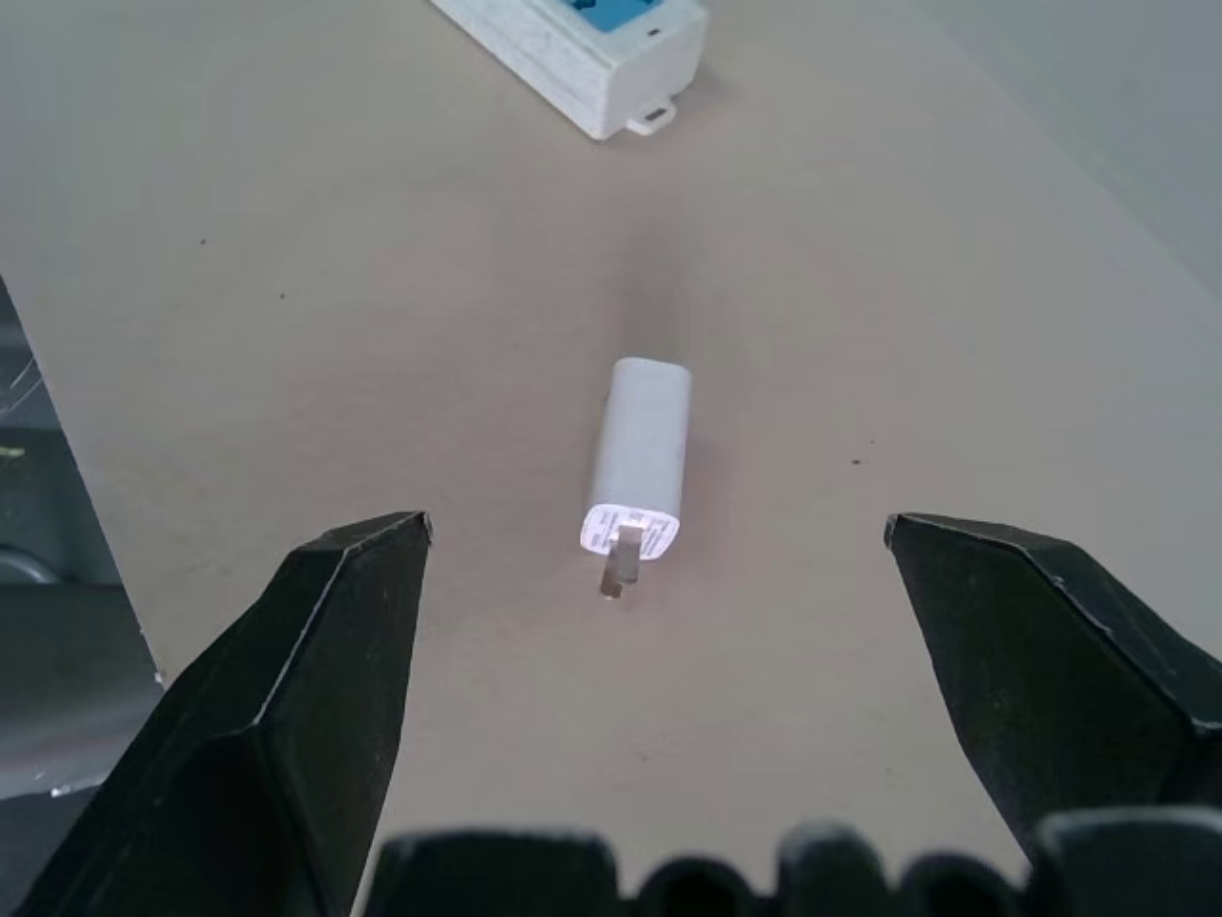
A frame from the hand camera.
Is the white charger located at (631, 526) small enough across to fit between gripper fingers set to 0.4 in?
=> no
With respect to the picture, does the white charger located at (631, 526) head down or up to reach the power strip located at (613, 62)?
=> up
